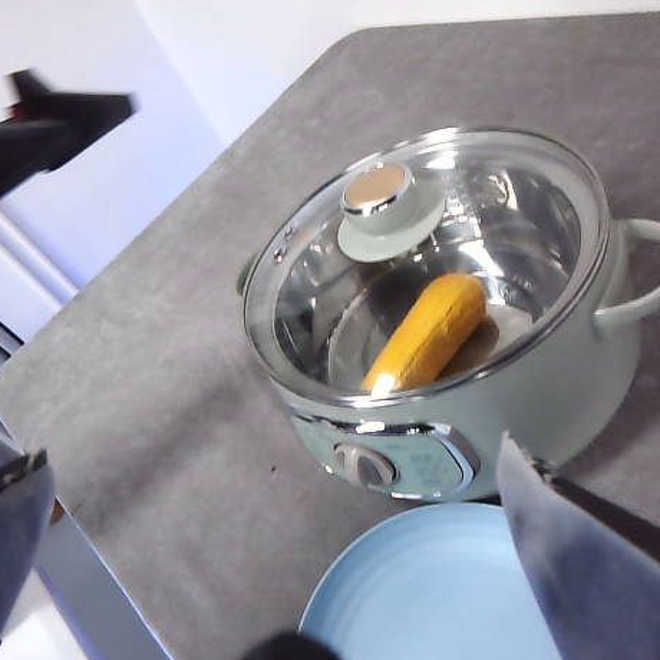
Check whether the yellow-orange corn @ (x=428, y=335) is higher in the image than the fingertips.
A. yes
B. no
A. yes
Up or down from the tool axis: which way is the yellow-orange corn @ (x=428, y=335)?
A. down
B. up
A. down
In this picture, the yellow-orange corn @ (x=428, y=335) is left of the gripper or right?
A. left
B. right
B. right
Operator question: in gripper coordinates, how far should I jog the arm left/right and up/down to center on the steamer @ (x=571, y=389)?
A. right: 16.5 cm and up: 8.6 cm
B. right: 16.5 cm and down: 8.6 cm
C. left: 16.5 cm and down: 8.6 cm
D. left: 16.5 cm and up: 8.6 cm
B. right: 16.5 cm and down: 8.6 cm
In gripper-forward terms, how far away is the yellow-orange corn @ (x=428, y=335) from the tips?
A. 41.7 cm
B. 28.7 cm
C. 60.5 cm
B. 28.7 cm
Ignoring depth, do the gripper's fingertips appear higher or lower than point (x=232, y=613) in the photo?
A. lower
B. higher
B. higher
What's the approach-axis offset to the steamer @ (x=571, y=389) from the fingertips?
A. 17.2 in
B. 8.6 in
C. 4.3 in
B. 8.6 in
